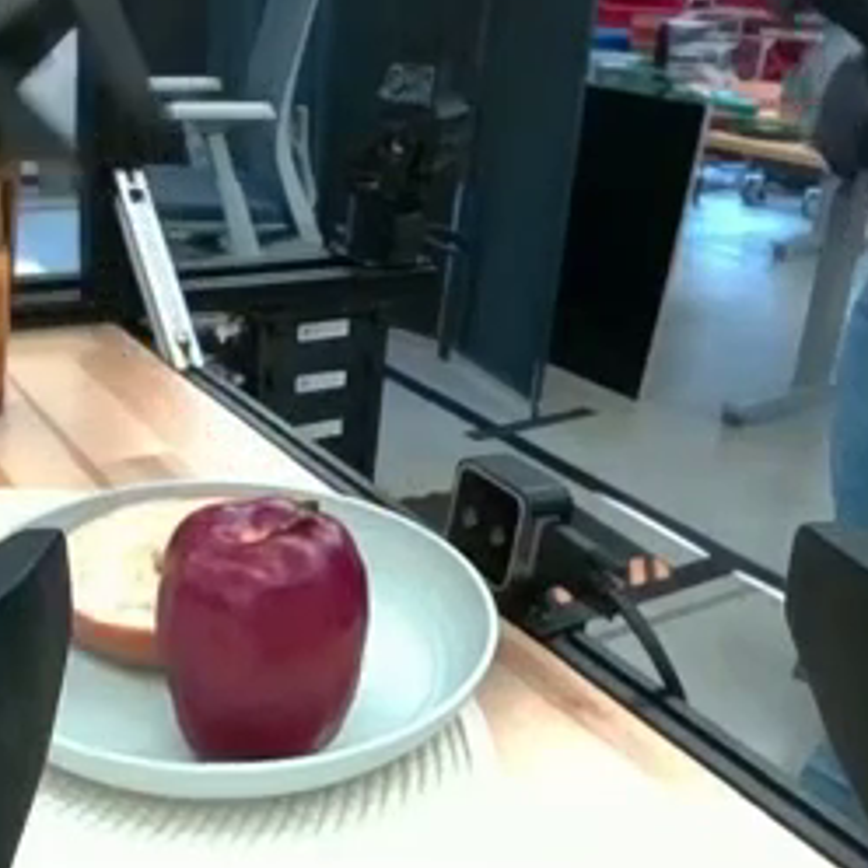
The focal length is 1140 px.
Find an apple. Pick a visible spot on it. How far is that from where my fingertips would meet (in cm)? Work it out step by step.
Where the fingertips would meet: pixel (434, 581), depth ≈ 11.0 cm
Apple: pixel (260, 600), depth ≈ 32.4 cm
Forward = object depth − fingertip depth = 32.4 − 11.0 = 21.4 cm
Right of the fingertips ≈ -3.0 cm
Down from the fingertips ≈ 4.3 cm
Distance = √(forward² + right² + down²) = √(21.4² + (-3.0)² + 4.3²) = 22.0 cm
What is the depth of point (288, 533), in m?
0.338
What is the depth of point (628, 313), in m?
3.482
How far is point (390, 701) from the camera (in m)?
0.395
